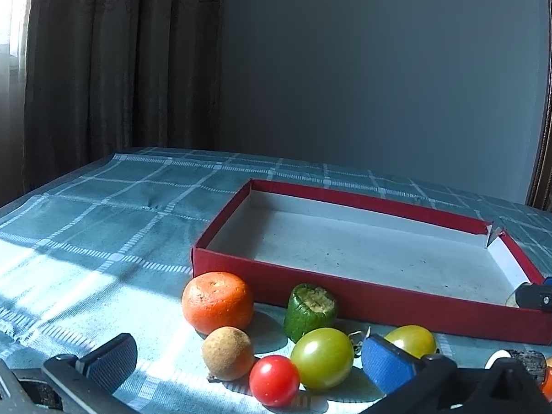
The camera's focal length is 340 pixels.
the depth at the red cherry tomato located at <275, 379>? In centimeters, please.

15.5 cm

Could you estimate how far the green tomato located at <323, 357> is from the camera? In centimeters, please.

16.6 cm

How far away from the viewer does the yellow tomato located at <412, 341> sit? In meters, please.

0.174 m

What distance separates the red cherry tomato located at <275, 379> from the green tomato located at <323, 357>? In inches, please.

1.1 in

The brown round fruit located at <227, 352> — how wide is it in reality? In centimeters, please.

2.7 cm

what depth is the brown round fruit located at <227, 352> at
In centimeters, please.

17.1 cm

